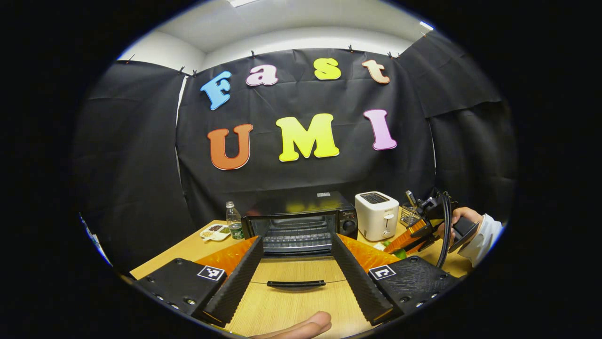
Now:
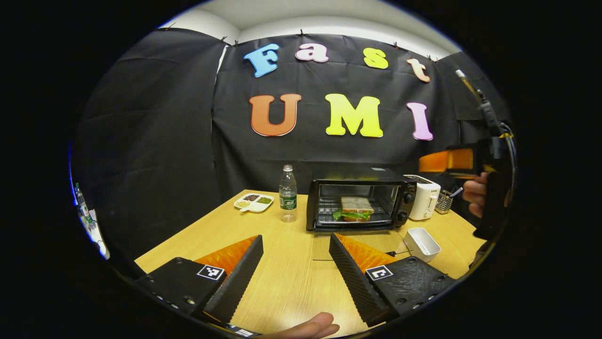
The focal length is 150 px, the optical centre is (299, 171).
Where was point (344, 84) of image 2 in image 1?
[295, 105]
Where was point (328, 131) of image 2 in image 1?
[281, 158]
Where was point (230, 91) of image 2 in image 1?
[191, 127]
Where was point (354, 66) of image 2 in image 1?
[304, 82]
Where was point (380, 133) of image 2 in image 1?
[336, 152]
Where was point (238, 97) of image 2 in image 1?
[197, 133]
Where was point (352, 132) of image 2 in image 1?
[306, 155]
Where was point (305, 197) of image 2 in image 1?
hidden
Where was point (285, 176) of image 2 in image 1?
[229, 211]
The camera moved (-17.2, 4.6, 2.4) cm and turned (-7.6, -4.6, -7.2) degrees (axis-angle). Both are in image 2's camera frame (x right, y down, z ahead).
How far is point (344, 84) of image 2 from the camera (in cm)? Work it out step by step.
In image 1: (295, 105)
Lens distortion: too large to triangulate
Depth ≈ 72.1 cm
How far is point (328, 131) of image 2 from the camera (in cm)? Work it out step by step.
In image 1: (281, 158)
Lens distortion: too large to triangulate
Depth ≈ 77.8 cm
